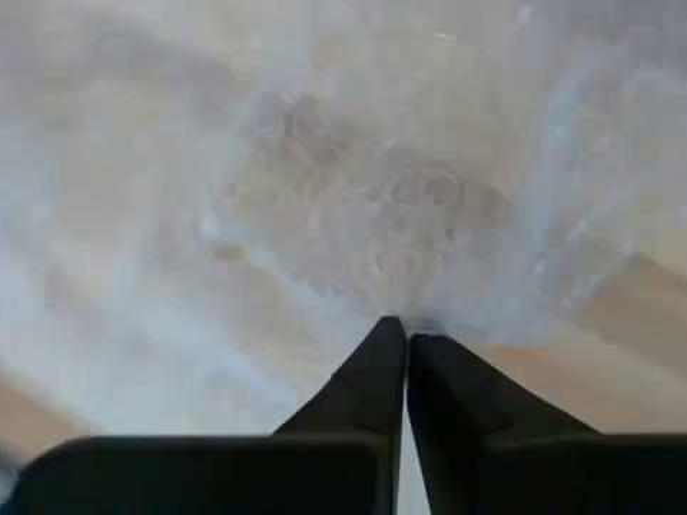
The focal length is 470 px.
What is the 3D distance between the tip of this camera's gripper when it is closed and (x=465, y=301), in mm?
46

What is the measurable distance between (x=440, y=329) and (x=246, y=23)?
0.112 meters

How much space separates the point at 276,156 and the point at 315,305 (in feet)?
0.171

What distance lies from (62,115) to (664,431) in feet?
0.752

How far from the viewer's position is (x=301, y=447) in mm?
34

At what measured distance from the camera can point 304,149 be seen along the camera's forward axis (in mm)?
147

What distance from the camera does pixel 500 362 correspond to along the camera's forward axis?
0.494 feet

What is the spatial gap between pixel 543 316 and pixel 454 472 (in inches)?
3.44

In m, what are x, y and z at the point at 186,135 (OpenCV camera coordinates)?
(-0.052, -0.041, 0.156)

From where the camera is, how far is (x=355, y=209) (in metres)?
0.148

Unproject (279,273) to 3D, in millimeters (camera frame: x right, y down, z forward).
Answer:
(-22, 6, 163)

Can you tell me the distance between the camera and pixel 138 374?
19.9cm

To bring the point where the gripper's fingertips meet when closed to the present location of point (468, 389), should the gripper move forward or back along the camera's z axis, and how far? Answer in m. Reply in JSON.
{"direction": "back", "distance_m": 0.040}

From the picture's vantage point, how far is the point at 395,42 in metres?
0.129

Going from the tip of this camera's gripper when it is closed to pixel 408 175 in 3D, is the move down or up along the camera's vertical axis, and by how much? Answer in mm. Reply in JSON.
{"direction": "up", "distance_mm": 44}

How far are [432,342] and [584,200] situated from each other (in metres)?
0.073

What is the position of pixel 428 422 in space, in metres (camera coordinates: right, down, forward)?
(0.015, 0.029, 0.082)

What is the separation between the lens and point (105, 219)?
0.582 feet

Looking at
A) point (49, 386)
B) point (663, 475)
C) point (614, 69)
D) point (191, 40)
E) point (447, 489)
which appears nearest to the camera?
point (663, 475)

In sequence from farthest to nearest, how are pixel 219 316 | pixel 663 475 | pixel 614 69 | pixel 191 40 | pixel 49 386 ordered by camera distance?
1. pixel 49 386
2. pixel 219 316
3. pixel 191 40
4. pixel 614 69
5. pixel 663 475

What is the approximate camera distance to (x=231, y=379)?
7.28 inches

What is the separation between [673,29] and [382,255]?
0.317ft

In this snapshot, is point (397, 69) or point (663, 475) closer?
point (663, 475)

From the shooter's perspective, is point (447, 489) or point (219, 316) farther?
point (219, 316)

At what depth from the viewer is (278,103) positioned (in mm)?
144

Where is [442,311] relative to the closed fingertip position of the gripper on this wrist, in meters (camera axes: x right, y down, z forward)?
(0.018, -0.002, 0.042)

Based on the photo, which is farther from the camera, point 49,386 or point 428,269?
point 49,386
